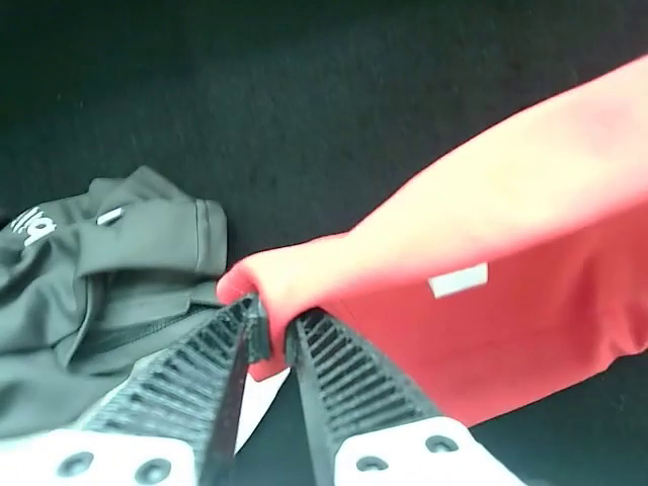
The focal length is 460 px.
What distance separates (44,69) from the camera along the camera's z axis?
352mm

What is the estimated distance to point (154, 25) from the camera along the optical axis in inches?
13.22

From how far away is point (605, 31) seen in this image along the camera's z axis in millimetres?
275

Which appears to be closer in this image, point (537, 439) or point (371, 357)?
point (371, 357)

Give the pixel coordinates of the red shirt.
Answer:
[487, 272]

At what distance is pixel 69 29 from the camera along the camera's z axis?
0.35m

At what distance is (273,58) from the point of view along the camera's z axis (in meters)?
0.32

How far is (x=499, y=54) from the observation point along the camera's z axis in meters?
0.29

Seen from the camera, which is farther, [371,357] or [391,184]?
[391,184]

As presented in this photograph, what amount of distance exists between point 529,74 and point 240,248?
0.21 meters

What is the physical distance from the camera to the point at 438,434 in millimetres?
79

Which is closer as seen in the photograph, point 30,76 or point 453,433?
point 453,433

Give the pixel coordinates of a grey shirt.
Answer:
[111,272]

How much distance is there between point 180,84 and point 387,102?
0.483 ft

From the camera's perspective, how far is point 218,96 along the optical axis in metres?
0.32

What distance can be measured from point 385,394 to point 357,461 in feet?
0.06

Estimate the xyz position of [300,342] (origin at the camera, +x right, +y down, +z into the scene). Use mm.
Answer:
(-3, 26, 111)

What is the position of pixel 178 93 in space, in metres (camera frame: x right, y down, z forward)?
(-0.096, -0.102, 0.329)

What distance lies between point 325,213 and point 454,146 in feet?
0.30
